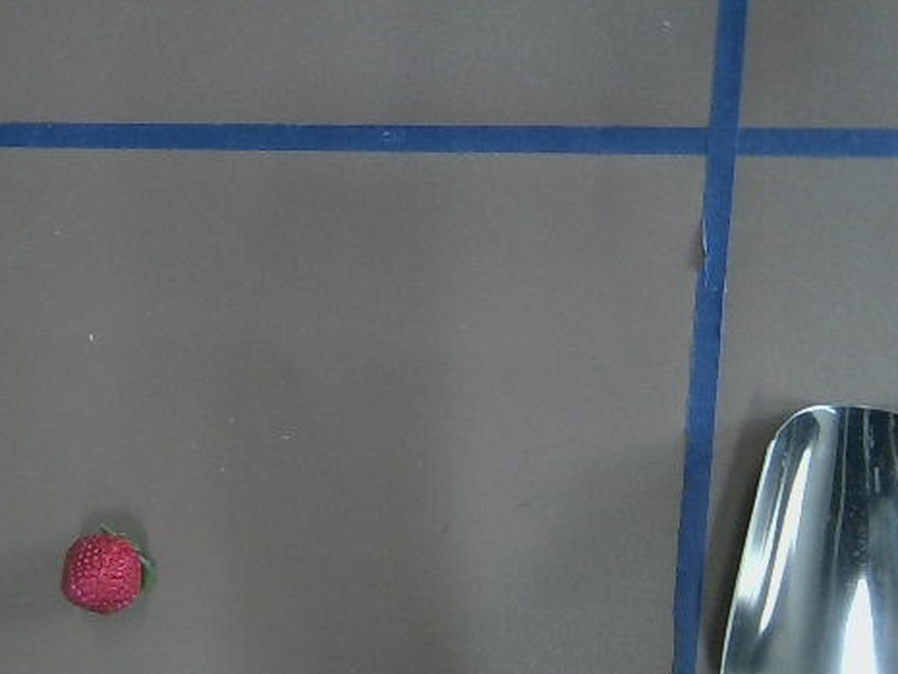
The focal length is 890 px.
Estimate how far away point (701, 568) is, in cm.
33.8
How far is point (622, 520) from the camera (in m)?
0.341
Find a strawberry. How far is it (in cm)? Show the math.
Position in the image: (107, 568)
Edges: (79, 605), (128, 537)
Apparent size = √((128 − 79)² + (605 − 537)²) = 84 px
Actual size ≈ 3.1 cm
Distance = focal length × actual size / apparent size = 890 × 3.1 / 84 = 32.8 cm
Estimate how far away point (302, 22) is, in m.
0.342
